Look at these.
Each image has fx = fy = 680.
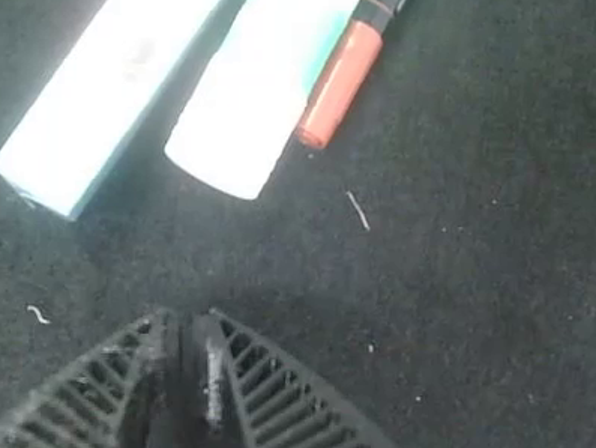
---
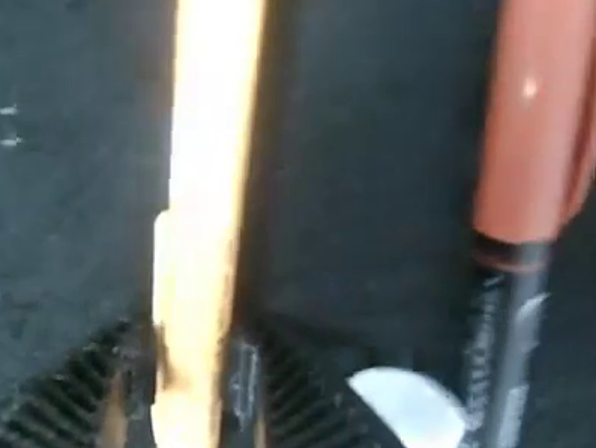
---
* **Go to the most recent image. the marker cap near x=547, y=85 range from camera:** 10 cm
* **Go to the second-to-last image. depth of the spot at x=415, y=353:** 15 cm
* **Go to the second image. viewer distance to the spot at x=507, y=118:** 10 cm
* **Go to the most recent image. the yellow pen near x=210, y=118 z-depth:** 9 cm
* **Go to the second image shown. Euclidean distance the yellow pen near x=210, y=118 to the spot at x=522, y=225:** 5 cm
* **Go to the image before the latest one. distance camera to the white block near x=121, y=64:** 12 cm
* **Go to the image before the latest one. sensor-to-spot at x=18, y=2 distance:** 13 cm
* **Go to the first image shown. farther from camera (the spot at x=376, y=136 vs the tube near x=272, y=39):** the spot at x=376, y=136
